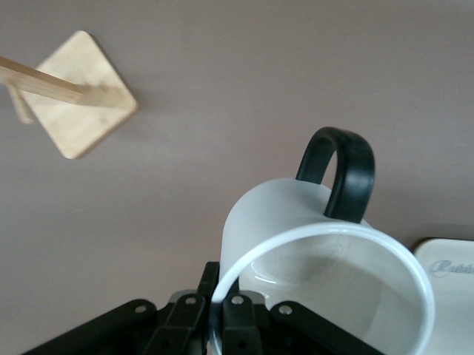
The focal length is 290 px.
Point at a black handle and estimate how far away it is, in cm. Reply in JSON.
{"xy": [354, 179], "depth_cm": 11.4}
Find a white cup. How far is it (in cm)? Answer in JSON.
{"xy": [386, 291], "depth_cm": 15.0}
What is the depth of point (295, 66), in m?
0.44
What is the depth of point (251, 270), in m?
0.21
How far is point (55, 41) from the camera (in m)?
0.49
